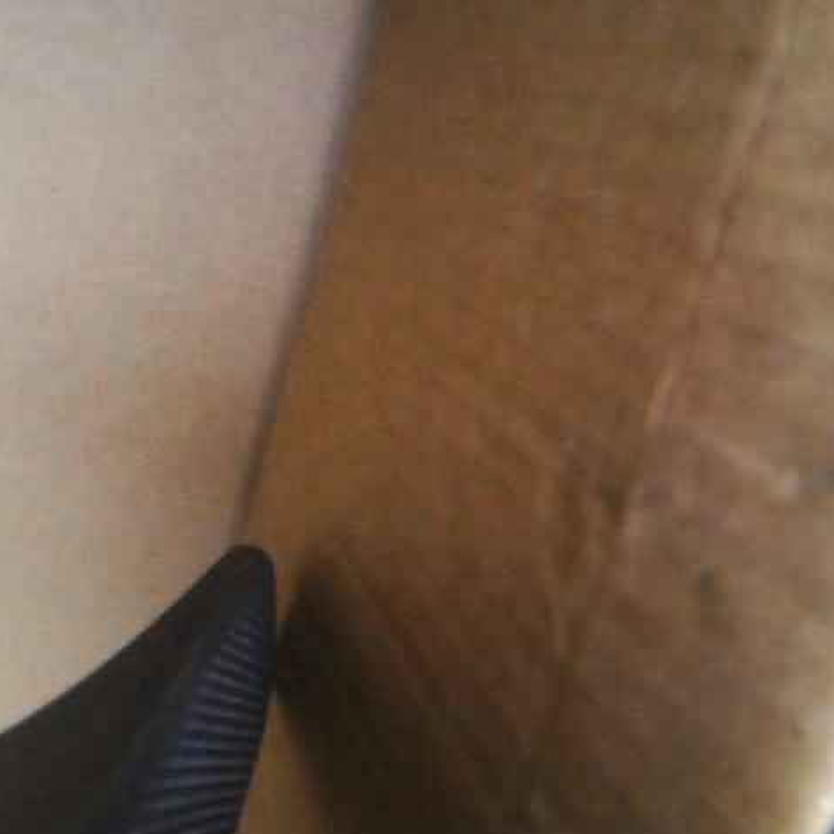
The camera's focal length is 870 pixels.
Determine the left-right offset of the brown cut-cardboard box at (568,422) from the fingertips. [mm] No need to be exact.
13 right
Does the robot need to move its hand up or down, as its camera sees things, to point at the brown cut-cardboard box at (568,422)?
up
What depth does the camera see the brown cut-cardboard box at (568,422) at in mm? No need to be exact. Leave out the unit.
79
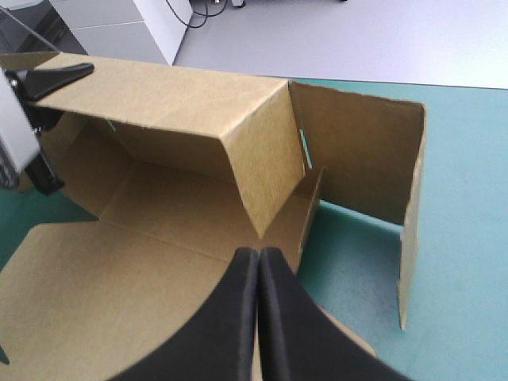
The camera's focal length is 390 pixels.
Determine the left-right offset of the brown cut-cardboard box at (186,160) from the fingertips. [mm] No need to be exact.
89 left
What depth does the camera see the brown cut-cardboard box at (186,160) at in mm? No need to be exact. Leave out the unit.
507
